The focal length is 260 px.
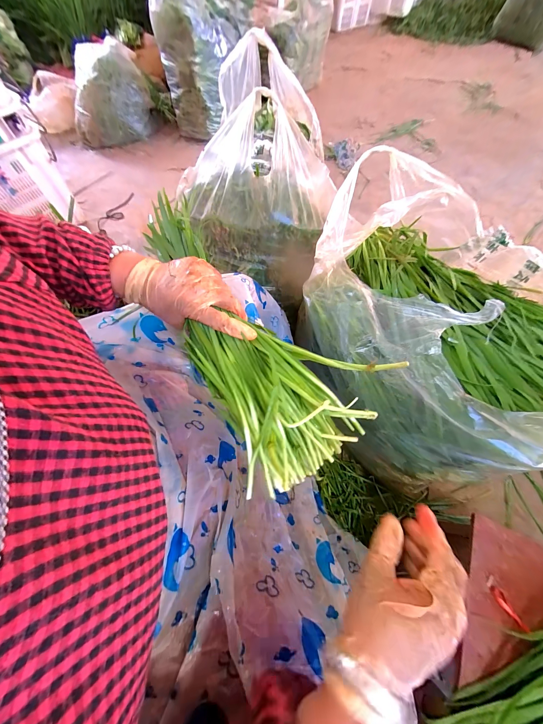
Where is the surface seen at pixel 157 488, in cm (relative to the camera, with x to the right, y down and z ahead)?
(-9.6, 10.6, 21.8)

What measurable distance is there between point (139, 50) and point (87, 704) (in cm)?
258.4

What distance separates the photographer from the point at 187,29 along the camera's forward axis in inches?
47.56

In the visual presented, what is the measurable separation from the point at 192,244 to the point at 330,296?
0.834 feet

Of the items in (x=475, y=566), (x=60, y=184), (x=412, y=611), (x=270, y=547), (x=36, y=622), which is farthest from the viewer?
(x=60, y=184)

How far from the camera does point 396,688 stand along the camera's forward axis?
0.18 meters

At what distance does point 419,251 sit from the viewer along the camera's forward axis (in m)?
0.59

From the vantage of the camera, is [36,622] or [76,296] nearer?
[36,622]

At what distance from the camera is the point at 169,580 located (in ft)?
0.85

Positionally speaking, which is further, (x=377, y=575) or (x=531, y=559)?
(x=531, y=559)

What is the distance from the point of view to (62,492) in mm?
150

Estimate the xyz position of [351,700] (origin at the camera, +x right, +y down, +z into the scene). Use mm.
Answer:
(53, 224, 172)

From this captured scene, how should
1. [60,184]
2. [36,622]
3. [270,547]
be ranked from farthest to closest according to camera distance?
[60,184], [270,547], [36,622]

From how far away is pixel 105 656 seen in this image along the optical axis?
0.489 feet

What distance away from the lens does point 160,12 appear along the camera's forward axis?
4.077ft

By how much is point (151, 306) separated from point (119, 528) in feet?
0.82

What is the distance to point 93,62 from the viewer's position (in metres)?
1.45

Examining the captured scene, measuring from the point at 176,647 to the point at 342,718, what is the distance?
173mm

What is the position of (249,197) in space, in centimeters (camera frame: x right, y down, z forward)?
(-4.5, -34.5, 54.3)

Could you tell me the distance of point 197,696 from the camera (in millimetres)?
252

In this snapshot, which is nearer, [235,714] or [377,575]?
[377,575]

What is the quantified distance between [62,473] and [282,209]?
560mm

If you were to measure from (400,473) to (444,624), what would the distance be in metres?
0.41
